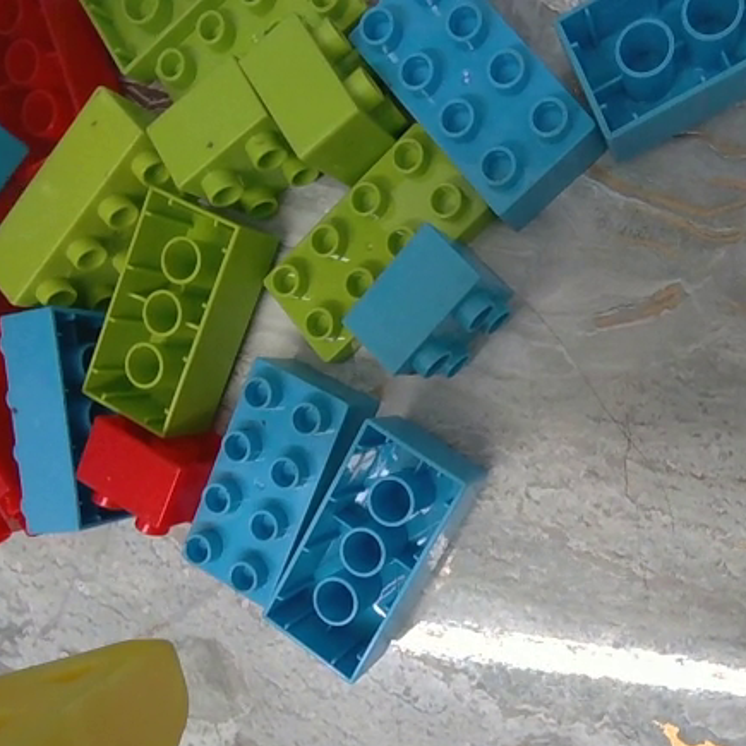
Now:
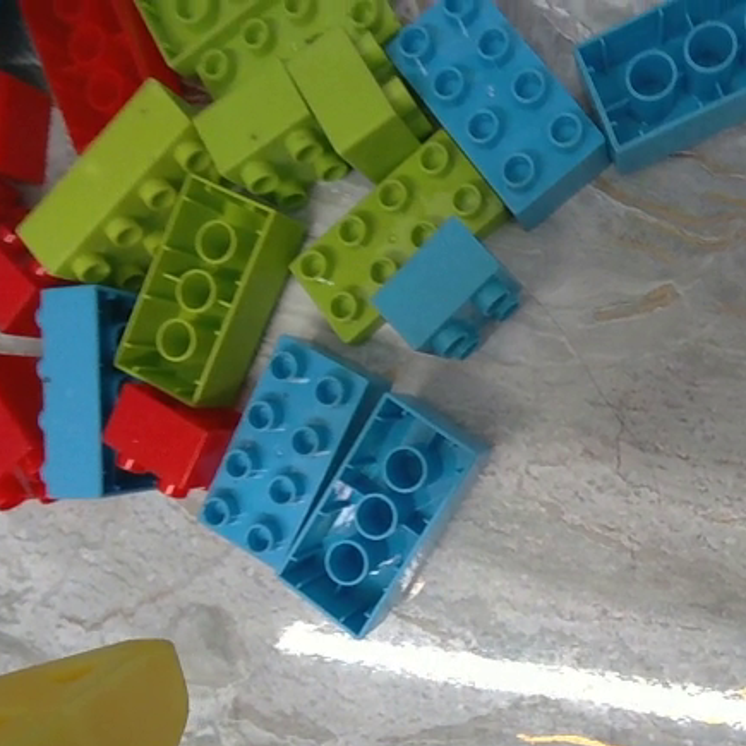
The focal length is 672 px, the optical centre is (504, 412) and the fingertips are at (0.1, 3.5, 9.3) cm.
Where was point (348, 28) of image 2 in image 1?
[307, 15]
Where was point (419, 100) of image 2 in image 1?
[388, 91]
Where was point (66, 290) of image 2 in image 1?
[24, 315]
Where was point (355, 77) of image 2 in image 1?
[312, 72]
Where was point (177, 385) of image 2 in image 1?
[148, 412]
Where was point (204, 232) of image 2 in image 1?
[169, 250]
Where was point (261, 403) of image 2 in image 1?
[238, 433]
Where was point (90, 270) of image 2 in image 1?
[55, 296]
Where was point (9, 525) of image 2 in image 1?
[4, 557]
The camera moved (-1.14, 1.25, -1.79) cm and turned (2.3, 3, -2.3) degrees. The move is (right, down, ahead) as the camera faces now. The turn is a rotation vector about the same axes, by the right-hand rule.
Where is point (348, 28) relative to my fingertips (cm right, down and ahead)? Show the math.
In image 1: (307, 15)
Lens distortion: small
Without the rotation = (307, 15) rotated by (-2.3, -3, 2.3) degrees = (289, 36)
Parallax in x = 289 - 348 = -59 px
Pixels from centre = 289 - 504 = -215 px
Depth = (focal length × move right - pixels from centre × move ahead) / parallax = (672 × (-1.14) - (-215) × (-1.79)) / (-59) = (-766.08 - 384.85) / (-59) = -1150.93 / (-59) = 19.5 cm
Right of the camera ≈ -4.6 cm
Down from the camera ≈ -11.3 cm
From the fingertips = (right, down, depth) - fingertips = (-4.6, -11.3, 19.5) - (0.1, 3.5, 9.3) = (-4.7, -14.8, 10.2) cm
Between the fingers? no
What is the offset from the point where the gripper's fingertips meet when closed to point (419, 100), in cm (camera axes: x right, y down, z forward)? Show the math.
In image 1: (388, 91)
Lens distortion: small
Without the rotation = (388, 91) rotated by (-2.3, -3, 2.3) degrees = (366, 116)
Parallax in x = 366 - 419 = -53 px
Pixels from centre = 366 - 504 = -138 px
Depth = (focal length × move right - pixels from centre × move ahead) / parallax = (672 × (-1.14) - (-138) × (-1.79)) / (-53) = (-766.08 - 247.02) / (-53) = -1013.1 / (-53) = 19.1 cm
Right of the camera = (x - centre x) × depth / focal length = (419 - 504) × 19.1 / 672 = -2.4 cm
Down from the camera = (y - centre y) × depth / focal length = (100 - 412) × 19.1 / 672 = -8.9 cm
From the fingertips = (right, down, depth) - fingertips = (-2.4, -8.9, 19.1) - (0.1, 3.5, 9.3) = (-2.5, -12.4, 9.8) cm
Between the fingers? no
